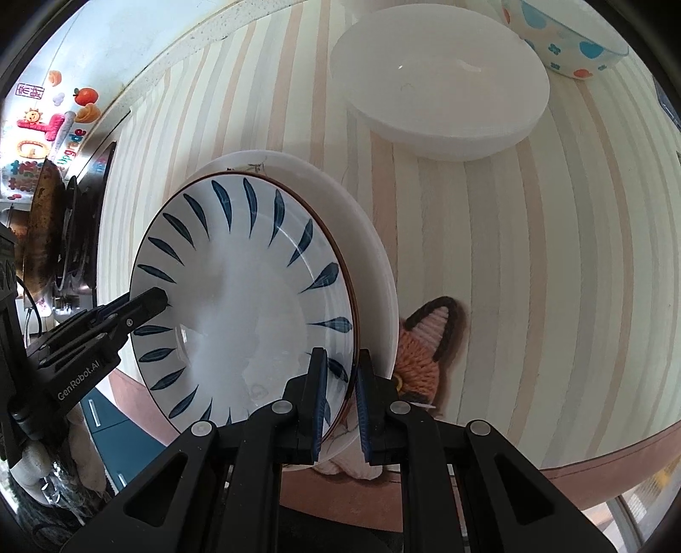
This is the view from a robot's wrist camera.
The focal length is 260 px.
estimated depth of the spot at pixel <220, 247> (millimeters): 156
distance camera to the spot at pixel <147, 406> (millimeters): 261
camera range to the spot at pixel <508, 353> (millimeters): 135
true distance the spot at pixel <147, 406> to the spot at pixel <508, 353> (millimeters): 407
